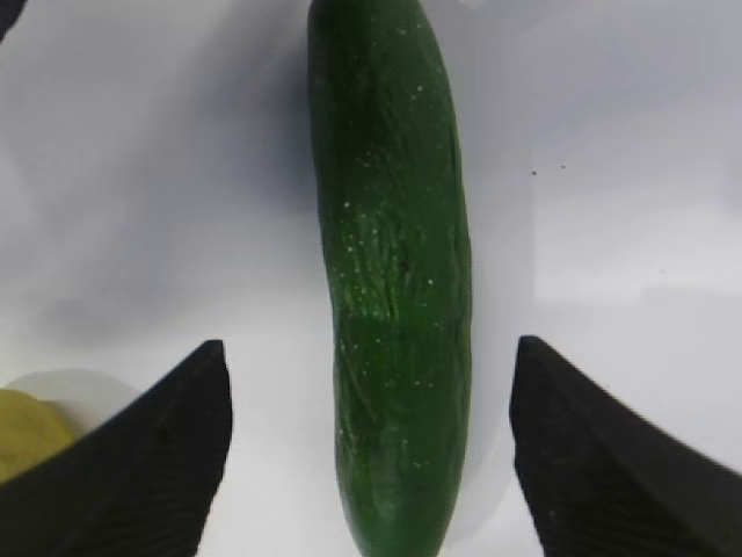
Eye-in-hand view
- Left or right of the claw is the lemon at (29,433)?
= left
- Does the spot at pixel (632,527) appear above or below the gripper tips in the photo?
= below
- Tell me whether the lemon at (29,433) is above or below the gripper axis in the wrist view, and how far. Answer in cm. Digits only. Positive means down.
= 4.5
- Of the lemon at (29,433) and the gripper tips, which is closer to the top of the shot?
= the gripper tips
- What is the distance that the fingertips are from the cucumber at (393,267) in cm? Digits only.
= 4.0
